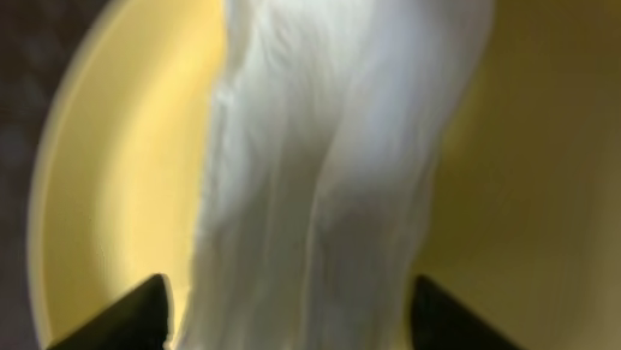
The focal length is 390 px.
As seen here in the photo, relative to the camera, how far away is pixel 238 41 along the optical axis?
10.7 centimetres

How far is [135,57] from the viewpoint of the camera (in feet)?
0.349

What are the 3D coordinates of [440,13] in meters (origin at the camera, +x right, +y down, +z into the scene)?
(0.035, -0.044, 0.107)

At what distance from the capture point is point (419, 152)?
0.109 metres

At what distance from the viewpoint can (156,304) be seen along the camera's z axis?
83 millimetres

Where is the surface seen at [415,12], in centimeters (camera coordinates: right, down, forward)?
(2.8, -4.4, 10.6)

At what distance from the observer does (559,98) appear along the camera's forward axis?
114 mm

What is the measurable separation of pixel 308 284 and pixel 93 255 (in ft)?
0.206

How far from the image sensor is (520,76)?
0.376ft

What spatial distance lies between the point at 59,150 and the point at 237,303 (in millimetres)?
65

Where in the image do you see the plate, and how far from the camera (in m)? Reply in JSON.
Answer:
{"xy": [541, 155], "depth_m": 0.113}

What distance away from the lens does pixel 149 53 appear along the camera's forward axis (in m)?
0.107

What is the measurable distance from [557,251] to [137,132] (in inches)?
4.88

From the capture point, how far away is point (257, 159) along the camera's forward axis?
4.26 inches

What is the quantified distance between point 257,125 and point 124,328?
6.0cm

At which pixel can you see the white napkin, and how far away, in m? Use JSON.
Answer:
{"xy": [323, 155], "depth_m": 0.107}
